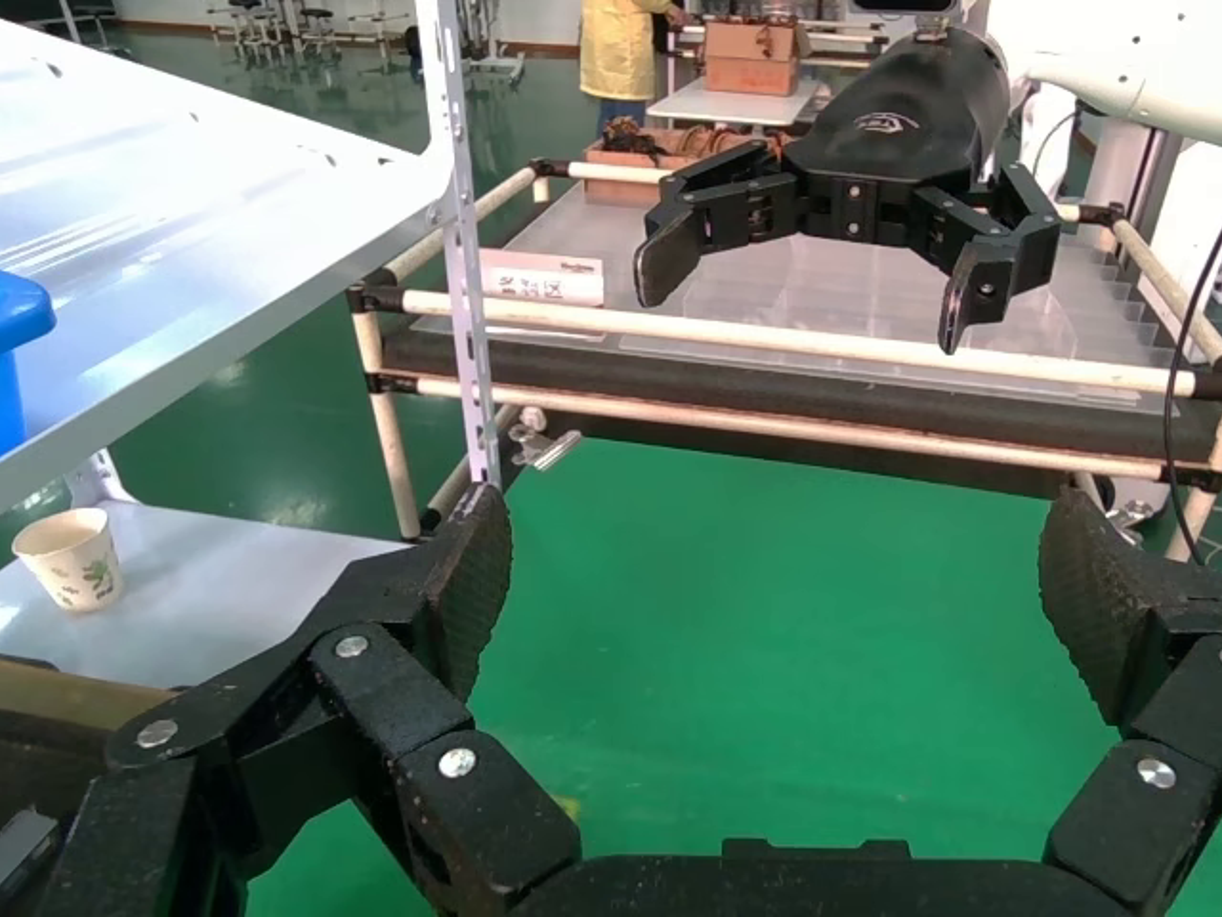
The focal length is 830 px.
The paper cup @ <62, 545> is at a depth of 76.4 cm.
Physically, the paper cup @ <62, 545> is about 9.3 cm in length.
